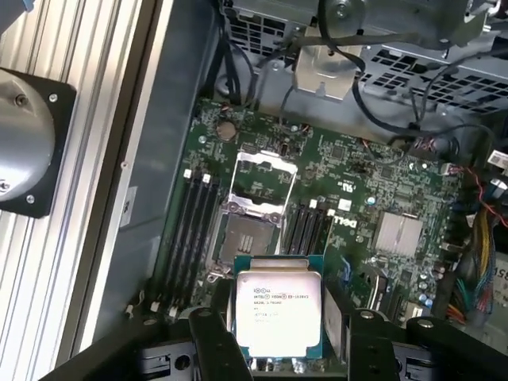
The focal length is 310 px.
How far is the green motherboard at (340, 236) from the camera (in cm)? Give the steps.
Real size: about 30.5 cm
Edges: (172, 198), (441, 260)
Size in the image = sqrt((441 - 172)^2 + (260 - 198)^2) = 276 px
Distance from the camera = focal length * real size / size in the image = 310 * 30.5 / 276 = 34.3 cm
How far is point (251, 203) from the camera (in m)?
0.333
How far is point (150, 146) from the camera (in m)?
0.241
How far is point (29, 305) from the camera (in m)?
0.370
